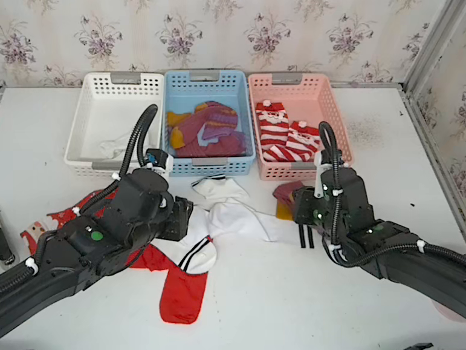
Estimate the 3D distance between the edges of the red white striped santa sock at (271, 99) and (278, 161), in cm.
19.9
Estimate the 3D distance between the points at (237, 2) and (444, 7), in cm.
49.8
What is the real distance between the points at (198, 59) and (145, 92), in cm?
16.9
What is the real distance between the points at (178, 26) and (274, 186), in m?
0.468
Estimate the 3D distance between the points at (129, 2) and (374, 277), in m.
0.790
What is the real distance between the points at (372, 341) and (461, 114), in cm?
59.2
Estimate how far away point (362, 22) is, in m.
1.128
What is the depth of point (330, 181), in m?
0.695
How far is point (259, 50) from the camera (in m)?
1.192
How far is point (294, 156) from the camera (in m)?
1.022
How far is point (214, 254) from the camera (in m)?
0.892
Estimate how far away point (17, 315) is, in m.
0.483
